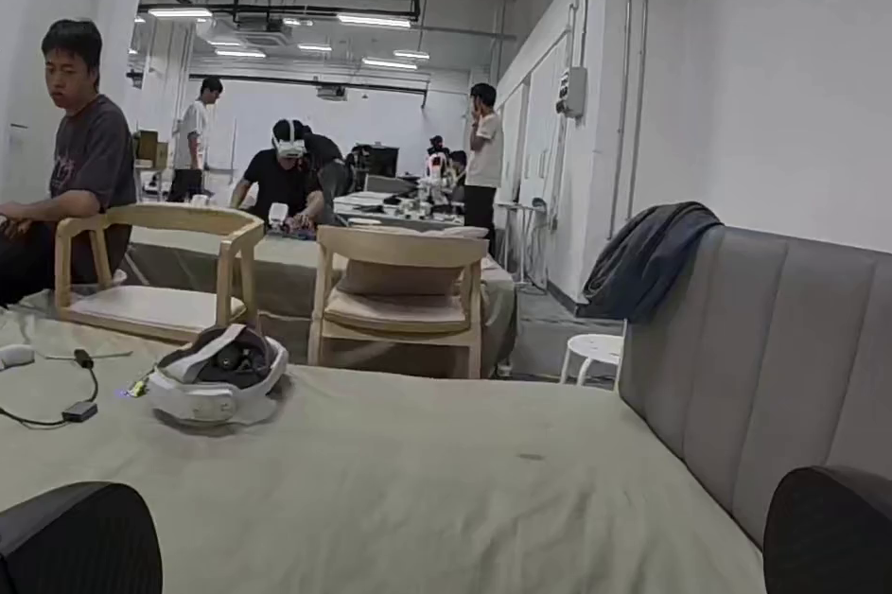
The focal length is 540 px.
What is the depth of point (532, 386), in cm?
108.1
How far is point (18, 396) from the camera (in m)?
0.640
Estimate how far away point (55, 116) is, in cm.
275.2
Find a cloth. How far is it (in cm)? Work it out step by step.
Position in the image: (639, 262)
Edge pixels: (601, 316), (687, 201)
Size in pixels = √((687 − 601)² + (316 − 201)²) = 144 px
Actual size ≈ 25.1 cm
Depth = focal length × actual size / size in pixels = 540 × 25.1 / 144 = 94.1 cm
